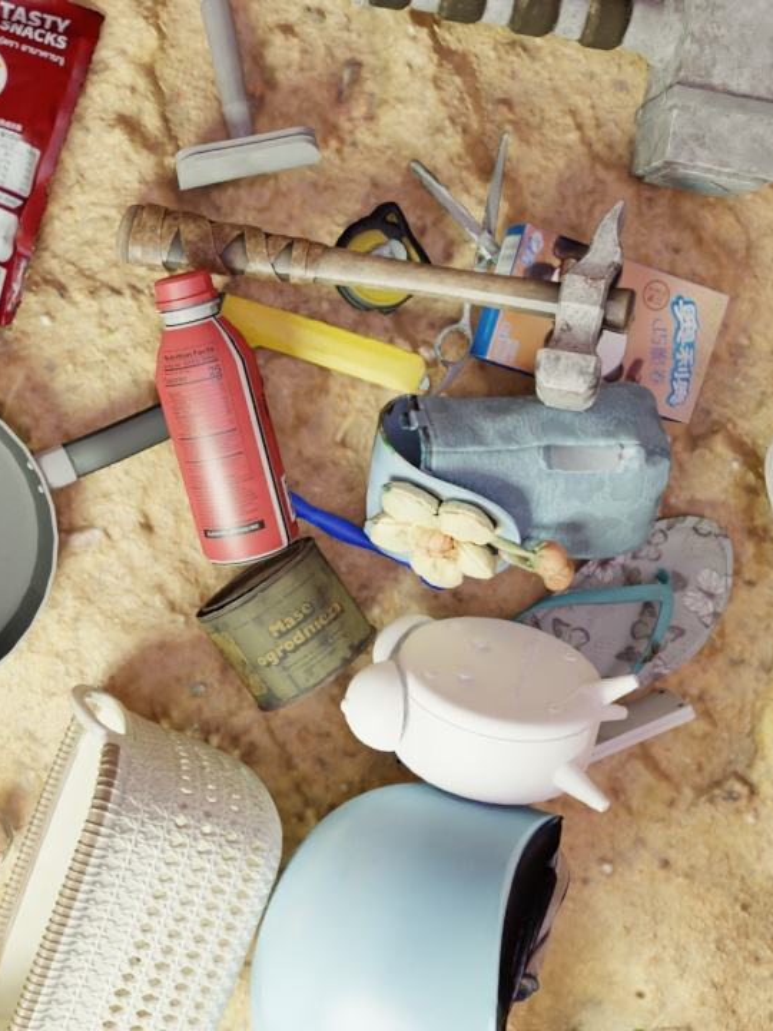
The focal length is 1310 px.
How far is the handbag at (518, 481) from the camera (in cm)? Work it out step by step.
Edge pixels: (369, 470), (670, 470)
Physical size parallel to the image plane ~ 18.6 cm
Size in pixels = 670 - 369 = 301 px
Depth = focal length * physical size / size in pixels = 1310 * 18.6 / 301 = 81.0 cm
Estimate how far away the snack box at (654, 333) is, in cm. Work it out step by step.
Edge pixels: (493, 270), (716, 341)
Physical size parallel to the image plane ~ 14.9 cm
Size in pixels = sqrt((716 - 493)**2 + (341 - 270)**2) = 234 px
Depth = focal length * physical size / size in pixels = 1310 * 14.9 / 234 = 83.4 cm
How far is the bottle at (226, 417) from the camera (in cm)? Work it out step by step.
Edge pixels: (181, 273), (254, 563)
Physical size parallel to the image plane ~ 18.3 cm
Size in pixels = sqrt((254 - 181)**2 + (563 - 273)**2) = 299 px
Depth = focal length * physical size / size in pixels = 1310 * 18.3 / 299 = 80.2 cm
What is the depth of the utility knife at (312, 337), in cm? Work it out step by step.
Edge pixels: (221, 312), (427, 376)
Physical size parallel to the image plane ~ 13.8 cm
Size in pixels = sqrt((427 - 221)**2 + (376 - 312)**2) = 216 px
Depth = focal length * physical size / size in pixels = 1310 * 13.8 / 216 = 83.7 cm
